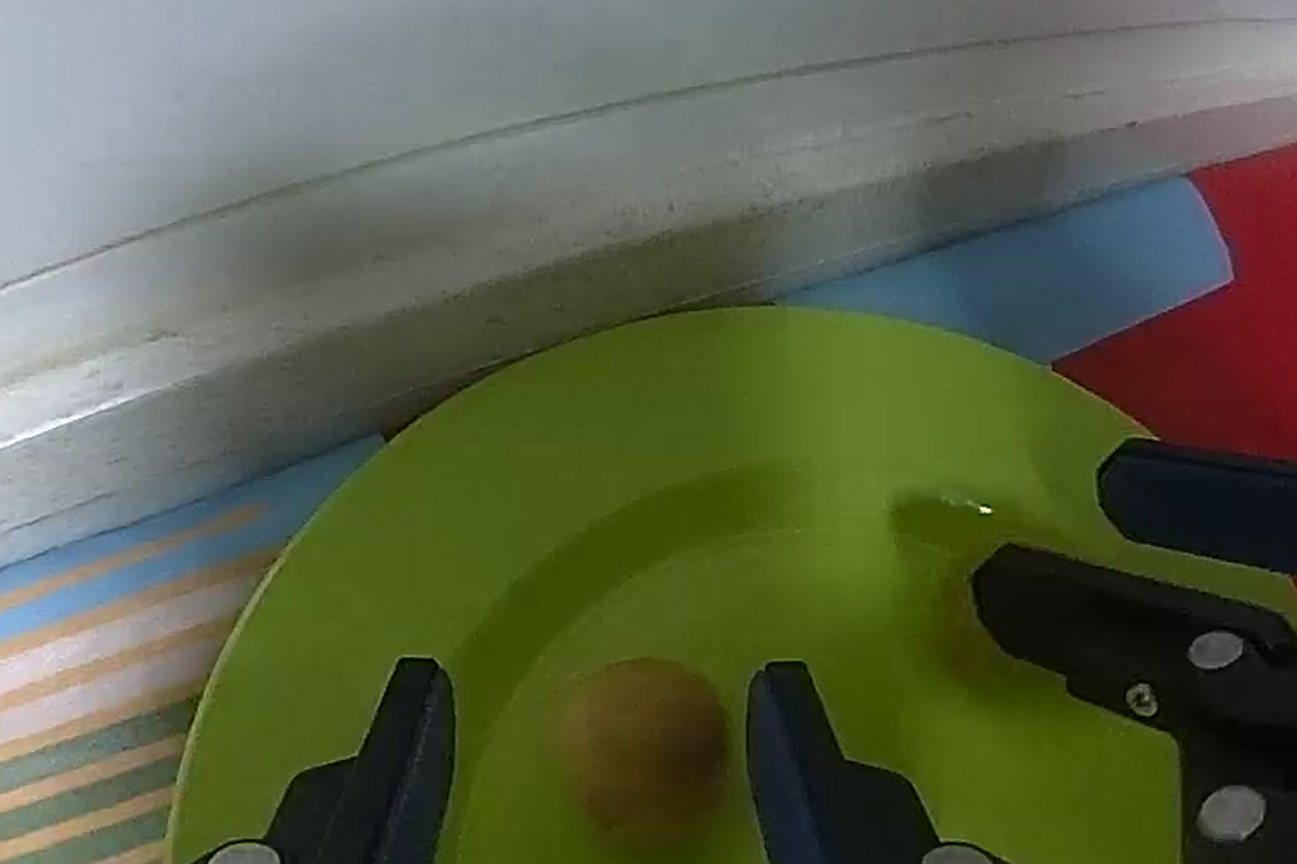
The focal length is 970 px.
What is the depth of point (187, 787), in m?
0.129
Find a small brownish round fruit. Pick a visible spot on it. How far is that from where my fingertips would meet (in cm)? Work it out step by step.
Where the fingertips would meet: pixel (598, 694), depth ≈ 13.1 cm
Small brownish round fruit: pixel (642, 727), depth ≈ 13.5 cm
Ahead = object depth - fingertip depth = 13.5 - 13.1 = 0.4 cm
Right of the fingertips ≈ 0.6 cm
Down from the fingertips ≈ 0.6 cm
Total distance = sqrt(ahead^2 + right^2 + down^2) = sqrt(0.4^2 + 0.6^2 + 0.6^2) = 0.9 cm
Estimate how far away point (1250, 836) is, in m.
0.076
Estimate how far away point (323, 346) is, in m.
0.157
